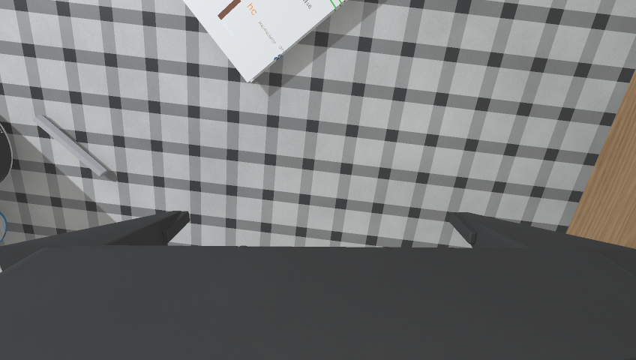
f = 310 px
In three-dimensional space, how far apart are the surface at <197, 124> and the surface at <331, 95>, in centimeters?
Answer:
8.9
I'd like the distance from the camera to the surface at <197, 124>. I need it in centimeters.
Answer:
20.0
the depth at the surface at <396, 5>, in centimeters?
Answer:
17.3
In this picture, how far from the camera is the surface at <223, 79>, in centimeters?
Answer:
19.0
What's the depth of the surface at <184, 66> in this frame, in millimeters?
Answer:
189
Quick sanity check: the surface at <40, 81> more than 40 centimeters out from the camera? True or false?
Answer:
False.
